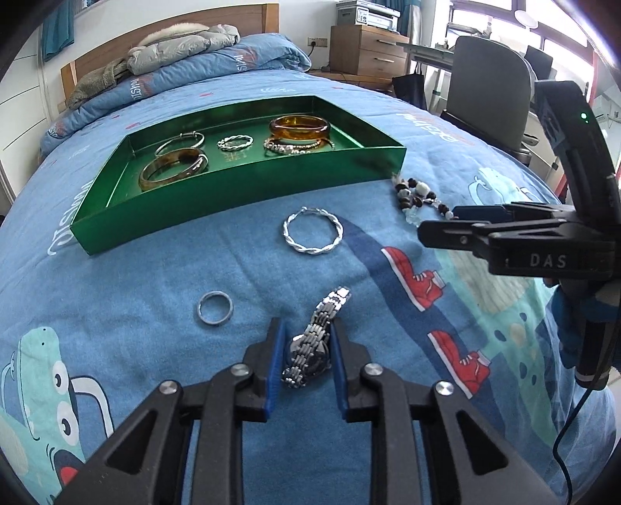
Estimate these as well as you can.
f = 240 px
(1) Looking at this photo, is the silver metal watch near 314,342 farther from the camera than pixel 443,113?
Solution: no
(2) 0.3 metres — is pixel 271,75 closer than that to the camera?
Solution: no
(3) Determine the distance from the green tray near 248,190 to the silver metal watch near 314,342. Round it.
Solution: 12 centimetres
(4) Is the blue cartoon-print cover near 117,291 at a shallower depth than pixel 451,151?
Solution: yes
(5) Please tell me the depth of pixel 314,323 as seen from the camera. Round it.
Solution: 12 centimetres
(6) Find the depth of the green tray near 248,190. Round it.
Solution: 17 centimetres
